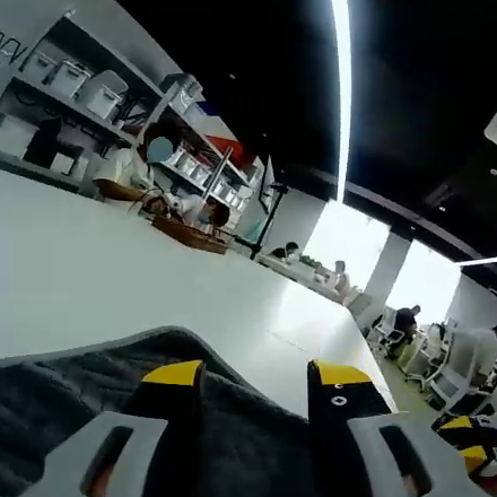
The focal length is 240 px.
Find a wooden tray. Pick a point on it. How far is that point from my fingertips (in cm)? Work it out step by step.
Where the fingertips would meet: pixel (247, 349), depth ≈ 12.4 cm
Wooden tray: pixel (184, 234), depth ≈ 95.6 cm
Ahead = object depth - fingertip depth = 95.6 - 12.4 = 83.2 cm
Right of the fingertips ≈ -27.7 cm
Down from the fingertips ≈ -14.6 cm
Total distance = √(ahead² + right² + down²) = √(83.2² + (-27.7)² + (-14.6)²) = 88.9 cm
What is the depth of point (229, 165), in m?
3.579
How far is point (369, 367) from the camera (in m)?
0.445
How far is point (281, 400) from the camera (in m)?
0.221
